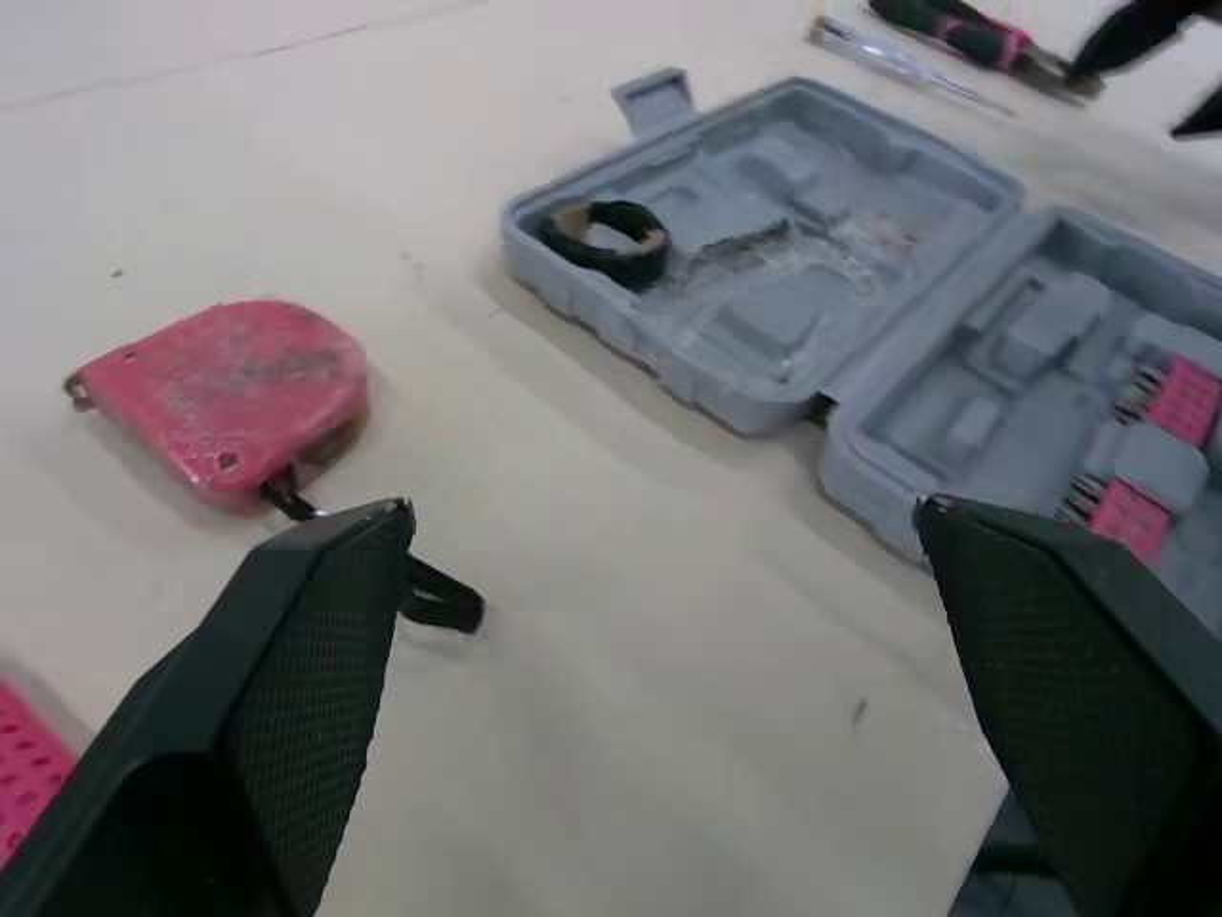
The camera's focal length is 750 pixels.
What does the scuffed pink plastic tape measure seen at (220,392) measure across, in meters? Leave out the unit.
0.056

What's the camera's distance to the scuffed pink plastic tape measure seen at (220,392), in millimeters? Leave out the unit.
183

